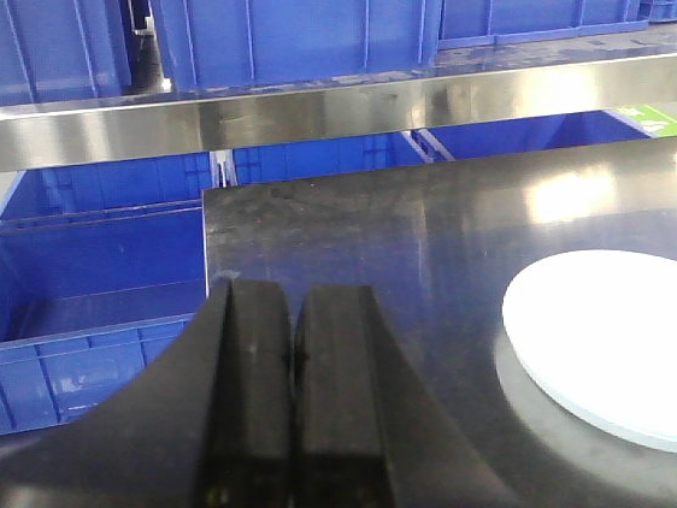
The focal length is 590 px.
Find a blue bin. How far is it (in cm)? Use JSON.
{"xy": [258, 7], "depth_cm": 64.7}
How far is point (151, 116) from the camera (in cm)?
62.1
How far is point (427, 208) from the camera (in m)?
0.596
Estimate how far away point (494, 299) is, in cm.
46.8
